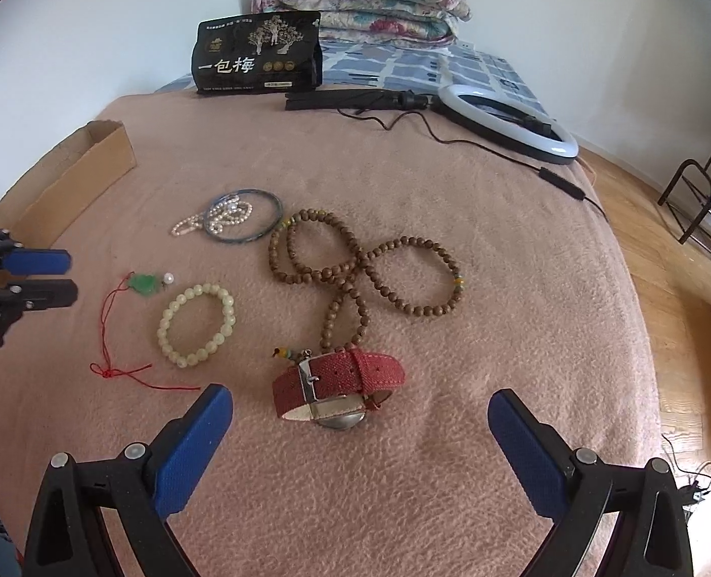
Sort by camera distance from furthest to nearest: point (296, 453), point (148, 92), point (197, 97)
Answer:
point (148, 92) > point (197, 97) > point (296, 453)

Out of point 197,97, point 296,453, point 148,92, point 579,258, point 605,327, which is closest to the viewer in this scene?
point 296,453

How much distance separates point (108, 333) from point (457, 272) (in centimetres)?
26.9

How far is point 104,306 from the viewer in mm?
192

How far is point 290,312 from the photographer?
19.9 centimetres

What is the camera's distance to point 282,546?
117mm

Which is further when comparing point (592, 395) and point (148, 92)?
point (148, 92)

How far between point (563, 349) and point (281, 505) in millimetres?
213

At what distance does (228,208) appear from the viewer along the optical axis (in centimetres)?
25.5

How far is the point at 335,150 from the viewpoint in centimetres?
32.3

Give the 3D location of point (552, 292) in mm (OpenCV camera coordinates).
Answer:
(163, 3, 220)

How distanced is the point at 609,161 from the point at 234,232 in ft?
6.300

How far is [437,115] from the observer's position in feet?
1.335

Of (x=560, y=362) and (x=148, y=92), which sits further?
(x=148, y=92)

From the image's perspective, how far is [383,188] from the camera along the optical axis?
283 mm

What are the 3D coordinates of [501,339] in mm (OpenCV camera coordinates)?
(100, 34, 194)

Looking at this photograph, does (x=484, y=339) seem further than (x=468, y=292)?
No

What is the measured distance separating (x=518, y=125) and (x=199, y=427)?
58.1cm

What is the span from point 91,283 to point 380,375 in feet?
0.854

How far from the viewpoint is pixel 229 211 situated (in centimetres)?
25.3

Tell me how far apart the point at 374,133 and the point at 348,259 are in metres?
0.218

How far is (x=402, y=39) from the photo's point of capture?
2.614 feet

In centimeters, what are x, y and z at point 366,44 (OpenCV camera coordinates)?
(3.7, -82.7, 81.4)
